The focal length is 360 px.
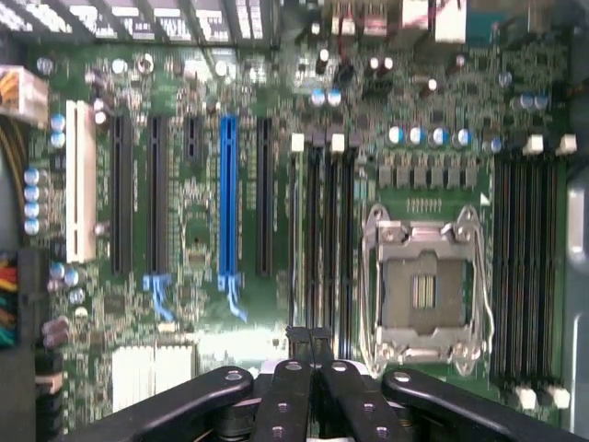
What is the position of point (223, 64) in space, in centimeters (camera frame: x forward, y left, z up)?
(21.0, 4.1, 9.3)

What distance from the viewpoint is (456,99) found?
0.715 ft

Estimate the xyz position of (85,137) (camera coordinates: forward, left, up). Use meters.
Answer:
(0.196, 0.114, 0.048)

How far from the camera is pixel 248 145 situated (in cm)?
21.2

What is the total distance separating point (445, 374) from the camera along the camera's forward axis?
0.724 ft

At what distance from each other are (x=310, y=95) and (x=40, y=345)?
0.698ft

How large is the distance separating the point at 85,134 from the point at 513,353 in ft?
0.918

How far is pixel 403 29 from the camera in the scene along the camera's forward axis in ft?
0.622

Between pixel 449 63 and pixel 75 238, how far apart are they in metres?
0.236

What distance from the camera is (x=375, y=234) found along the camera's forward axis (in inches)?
8.45

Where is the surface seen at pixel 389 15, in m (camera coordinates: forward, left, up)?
(0.198, -0.053, 0.116)

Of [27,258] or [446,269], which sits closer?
[27,258]

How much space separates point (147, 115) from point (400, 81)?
150 mm

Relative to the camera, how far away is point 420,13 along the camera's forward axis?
0.187 metres

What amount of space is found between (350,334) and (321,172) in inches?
3.84

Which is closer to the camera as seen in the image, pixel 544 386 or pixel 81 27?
pixel 81 27

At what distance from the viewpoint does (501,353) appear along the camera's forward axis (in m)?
0.220

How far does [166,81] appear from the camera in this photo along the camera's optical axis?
0.209m

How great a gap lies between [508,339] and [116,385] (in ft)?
0.760

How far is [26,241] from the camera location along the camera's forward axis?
205 mm
